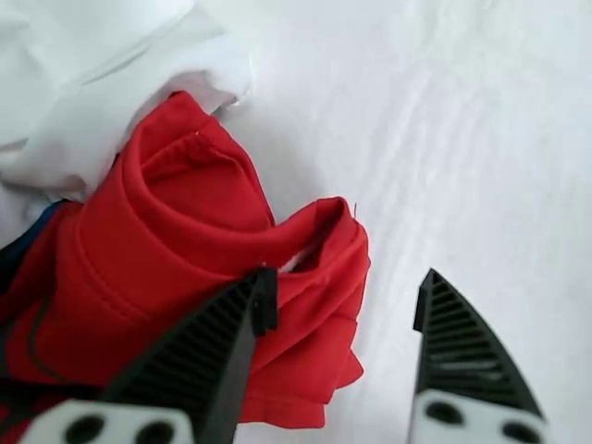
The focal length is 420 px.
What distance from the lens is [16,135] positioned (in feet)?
0.409

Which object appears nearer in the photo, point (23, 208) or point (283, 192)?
point (23, 208)

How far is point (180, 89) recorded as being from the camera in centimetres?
14.0

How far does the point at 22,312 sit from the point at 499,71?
201 millimetres

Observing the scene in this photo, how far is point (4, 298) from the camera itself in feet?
0.471

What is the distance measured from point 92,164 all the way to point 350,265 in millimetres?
92

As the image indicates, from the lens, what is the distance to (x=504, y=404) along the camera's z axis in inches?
3.16

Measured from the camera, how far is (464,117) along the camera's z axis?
0.579 ft

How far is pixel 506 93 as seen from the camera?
0.173 meters

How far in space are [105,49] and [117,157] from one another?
0.041 meters

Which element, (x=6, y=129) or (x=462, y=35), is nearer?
(x=6, y=129)

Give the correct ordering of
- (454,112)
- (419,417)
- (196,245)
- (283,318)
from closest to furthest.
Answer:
(419,417) < (196,245) < (283,318) < (454,112)

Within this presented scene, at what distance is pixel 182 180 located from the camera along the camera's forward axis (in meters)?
0.161

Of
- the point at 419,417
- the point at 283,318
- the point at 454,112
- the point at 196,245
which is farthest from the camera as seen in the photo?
the point at 454,112

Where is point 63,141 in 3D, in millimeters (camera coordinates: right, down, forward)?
(-69, -24, 125)

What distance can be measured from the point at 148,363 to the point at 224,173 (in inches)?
3.48

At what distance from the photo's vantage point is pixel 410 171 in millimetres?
183

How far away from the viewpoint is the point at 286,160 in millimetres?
189

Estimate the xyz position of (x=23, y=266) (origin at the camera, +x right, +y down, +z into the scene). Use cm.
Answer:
(-9.4, 1.5, 14.5)

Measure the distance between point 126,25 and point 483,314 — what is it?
0.188 m

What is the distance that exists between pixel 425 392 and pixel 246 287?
0.055 meters

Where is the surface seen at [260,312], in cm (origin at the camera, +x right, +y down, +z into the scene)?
(-1.0, 2.6, 12.0)

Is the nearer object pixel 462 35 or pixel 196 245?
pixel 196 245
